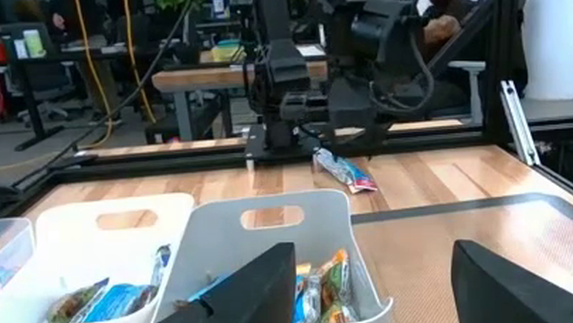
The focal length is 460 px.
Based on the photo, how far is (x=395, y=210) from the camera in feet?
1.829

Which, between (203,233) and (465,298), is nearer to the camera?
(465,298)

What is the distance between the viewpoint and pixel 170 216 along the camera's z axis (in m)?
0.445

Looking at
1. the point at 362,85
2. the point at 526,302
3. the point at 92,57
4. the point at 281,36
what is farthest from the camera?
the point at 92,57

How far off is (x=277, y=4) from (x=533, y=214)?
428mm

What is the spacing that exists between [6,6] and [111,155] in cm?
377.7

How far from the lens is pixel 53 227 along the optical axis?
434 mm

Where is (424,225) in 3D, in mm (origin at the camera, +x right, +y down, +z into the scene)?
(158, 74, 507)

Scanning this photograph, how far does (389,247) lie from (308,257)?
94 millimetres

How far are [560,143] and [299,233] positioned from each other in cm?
57.7

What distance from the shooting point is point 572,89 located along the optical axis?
2.998 metres

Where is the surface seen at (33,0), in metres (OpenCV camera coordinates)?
(-1.961, -1.251, 3.857)

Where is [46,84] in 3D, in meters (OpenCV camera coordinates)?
(-1.875, -0.601, 3.846)

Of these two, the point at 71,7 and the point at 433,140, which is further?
the point at 71,7

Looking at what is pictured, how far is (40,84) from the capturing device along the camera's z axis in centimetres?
384.0

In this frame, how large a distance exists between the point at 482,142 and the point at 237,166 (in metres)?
0.423

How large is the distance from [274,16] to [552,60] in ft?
10.416

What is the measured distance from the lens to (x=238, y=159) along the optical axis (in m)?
0.773

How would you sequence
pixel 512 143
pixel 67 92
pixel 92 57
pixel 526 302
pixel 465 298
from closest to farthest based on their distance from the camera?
pixel 526 302
pixel 465 298
pixel 512 143
pixel 92 57
pixel 67 92

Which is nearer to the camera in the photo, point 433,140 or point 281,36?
point 281,36

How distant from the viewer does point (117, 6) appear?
3.663 m

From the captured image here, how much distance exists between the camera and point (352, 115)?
0.527 m

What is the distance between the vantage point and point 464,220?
51.2cm
